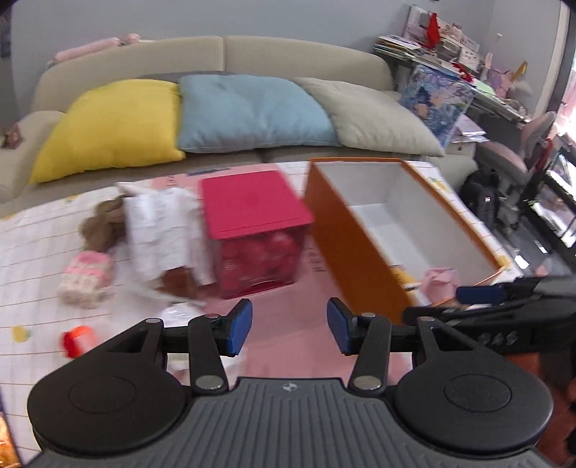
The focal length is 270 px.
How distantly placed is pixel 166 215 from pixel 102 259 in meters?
0.139

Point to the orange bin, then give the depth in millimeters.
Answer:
(353,245), 335 millimeters

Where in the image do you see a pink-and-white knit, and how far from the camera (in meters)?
[88,279], 0.287 meters

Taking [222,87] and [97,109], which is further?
[222,87]

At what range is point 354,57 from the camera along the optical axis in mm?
1193

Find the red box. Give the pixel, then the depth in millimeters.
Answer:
[251, 212], 302 millimeters

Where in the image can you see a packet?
(401, 275)

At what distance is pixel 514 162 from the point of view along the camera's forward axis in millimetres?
1159

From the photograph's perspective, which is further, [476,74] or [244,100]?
[476,74]

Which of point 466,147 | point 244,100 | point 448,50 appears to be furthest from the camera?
point 448,50

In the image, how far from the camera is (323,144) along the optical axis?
69.1 centimetres

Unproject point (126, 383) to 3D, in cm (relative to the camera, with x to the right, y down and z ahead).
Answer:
(-4.2, 3.7, 5.2)

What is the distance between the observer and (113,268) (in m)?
0.350

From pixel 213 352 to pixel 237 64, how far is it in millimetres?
1279

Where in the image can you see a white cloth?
(162, 230)

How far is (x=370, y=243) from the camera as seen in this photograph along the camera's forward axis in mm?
300

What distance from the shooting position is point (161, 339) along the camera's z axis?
84 mm

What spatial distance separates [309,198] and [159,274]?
0.265m

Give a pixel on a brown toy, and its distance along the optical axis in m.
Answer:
(102,226), 0.340 m

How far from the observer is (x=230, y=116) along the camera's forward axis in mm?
575

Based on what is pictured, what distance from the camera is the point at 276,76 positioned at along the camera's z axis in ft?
3.599

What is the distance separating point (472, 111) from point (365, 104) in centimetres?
142.2

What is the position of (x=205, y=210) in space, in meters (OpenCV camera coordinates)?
(-0.095, -0.034, 0.295)
